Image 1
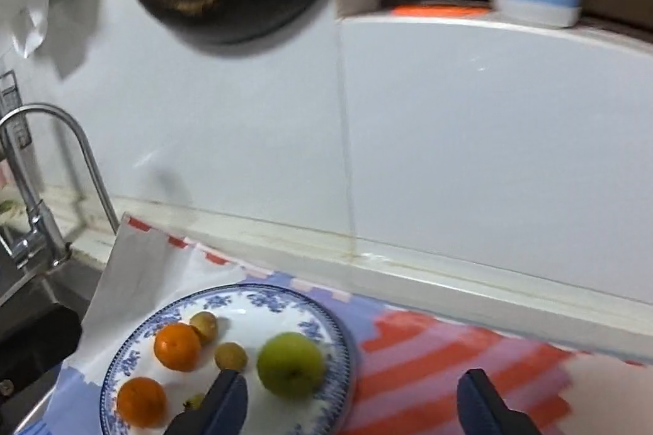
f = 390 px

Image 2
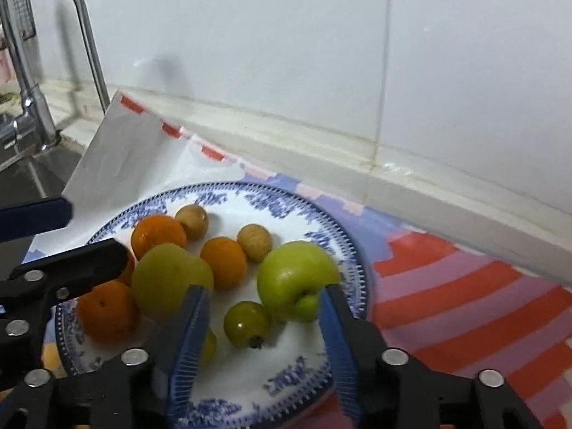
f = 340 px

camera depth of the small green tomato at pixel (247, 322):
18.2 cm
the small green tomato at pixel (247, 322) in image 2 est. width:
2.8 cm
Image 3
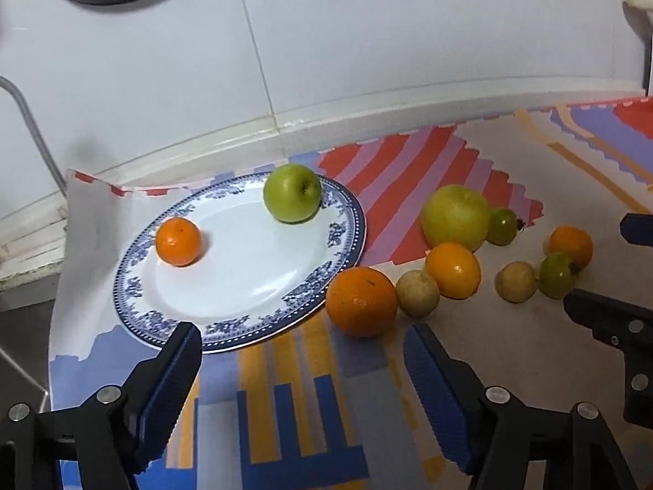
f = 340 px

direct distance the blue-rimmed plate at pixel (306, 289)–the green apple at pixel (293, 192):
8.6 cm
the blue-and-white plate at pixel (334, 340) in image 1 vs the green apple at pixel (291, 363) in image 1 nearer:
The green apple
